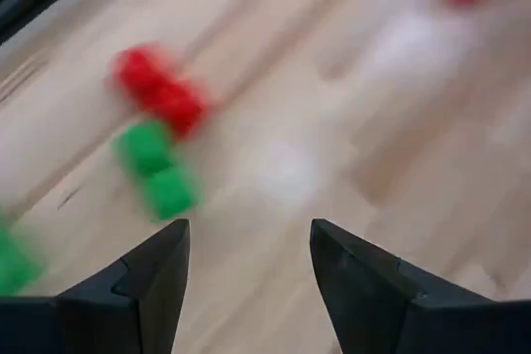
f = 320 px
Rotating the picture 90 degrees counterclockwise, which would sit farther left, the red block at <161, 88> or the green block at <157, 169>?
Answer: the red block
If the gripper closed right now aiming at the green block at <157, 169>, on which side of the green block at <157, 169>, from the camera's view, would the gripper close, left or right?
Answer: right
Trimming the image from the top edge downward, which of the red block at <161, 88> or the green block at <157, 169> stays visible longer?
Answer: the green block
